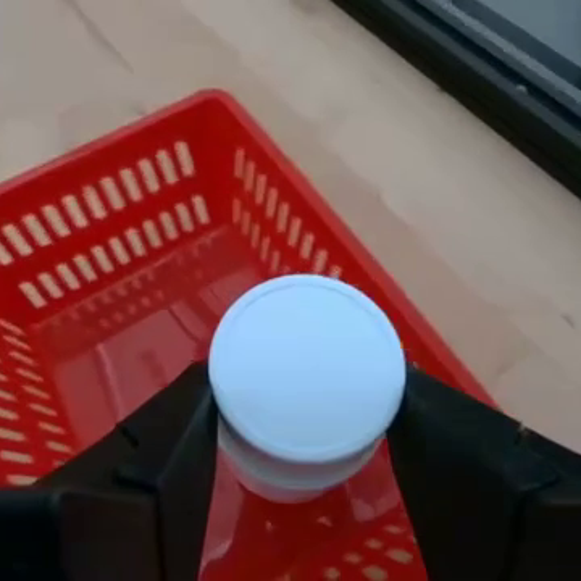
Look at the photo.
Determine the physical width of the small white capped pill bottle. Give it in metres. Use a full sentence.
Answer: To grasp the small white capped pill bottle, the gripper must open about 0.034 m.
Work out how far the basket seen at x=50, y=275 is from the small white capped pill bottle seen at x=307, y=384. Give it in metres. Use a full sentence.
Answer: In the real scene, the basket and the small white capped pill bottle are separated by 0.128 m, point to point.
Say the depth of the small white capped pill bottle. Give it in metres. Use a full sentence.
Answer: The small white capped pill bottle appears at a camera distance of 0.090 m.
